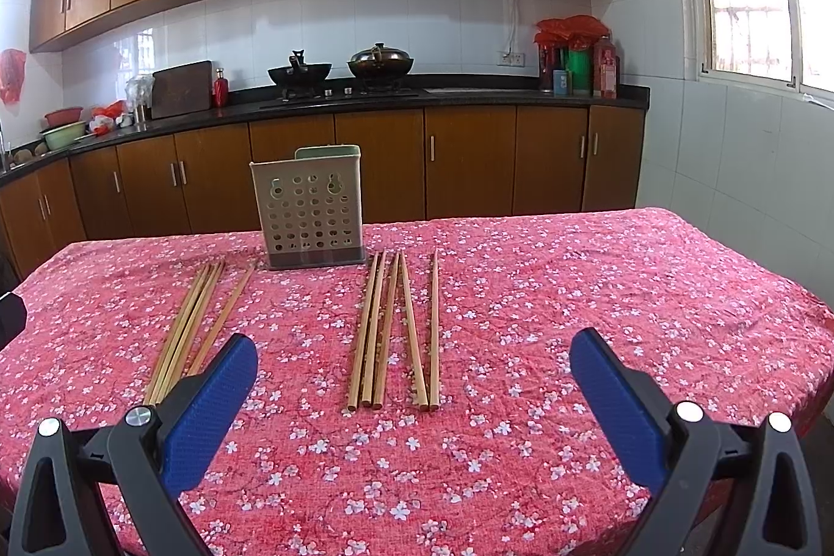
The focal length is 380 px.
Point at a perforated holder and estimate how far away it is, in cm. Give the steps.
Location: (308, 197)
Opposite edges: (259, 210), (361, 204)
Apparent size = sqrt((361 - 259)**2 + (210 - 204)**2) = 102 px
Physical size ~ 12.8 cm
Distance from the camera = focal length * physical size / apparent size = 380 * 12.8 / 102 = 47.7 cm
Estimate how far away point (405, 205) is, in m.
1.706
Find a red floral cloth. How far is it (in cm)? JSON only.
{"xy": [396, 511], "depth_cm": 18.1}
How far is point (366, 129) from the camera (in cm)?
155.4
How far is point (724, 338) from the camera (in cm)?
29.0
